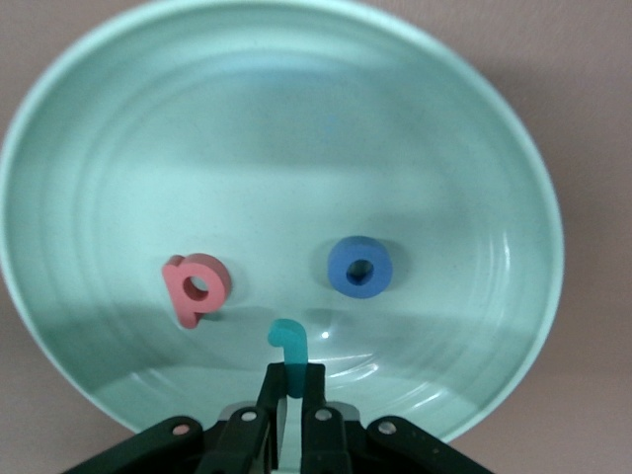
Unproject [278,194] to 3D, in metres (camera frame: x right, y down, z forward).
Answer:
(-0.015, -0.018, 0.142)

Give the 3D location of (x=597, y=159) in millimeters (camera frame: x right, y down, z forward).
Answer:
(98, -29, 134)

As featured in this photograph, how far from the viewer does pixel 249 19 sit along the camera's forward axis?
10.3 centimetres

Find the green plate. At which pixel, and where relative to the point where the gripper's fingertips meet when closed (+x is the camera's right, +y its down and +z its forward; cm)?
(473,148), offset (6.0, -9.2, -4.2)

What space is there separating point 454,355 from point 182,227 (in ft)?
0.41

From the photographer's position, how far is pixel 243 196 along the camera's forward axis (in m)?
0.14

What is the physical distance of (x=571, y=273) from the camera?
0.506 feet

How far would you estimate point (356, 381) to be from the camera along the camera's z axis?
0.577 ft

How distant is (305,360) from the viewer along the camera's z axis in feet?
0.53

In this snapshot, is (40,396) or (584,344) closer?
(584,344)

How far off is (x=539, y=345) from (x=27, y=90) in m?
0.20

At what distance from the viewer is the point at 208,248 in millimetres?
154

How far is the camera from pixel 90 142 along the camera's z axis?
0.13 metres

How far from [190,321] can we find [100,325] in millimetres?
39

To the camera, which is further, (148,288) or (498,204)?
(148,288)

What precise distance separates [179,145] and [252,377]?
109 millimetres

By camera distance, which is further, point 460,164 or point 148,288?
point 148,288

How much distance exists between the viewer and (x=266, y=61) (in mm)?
118
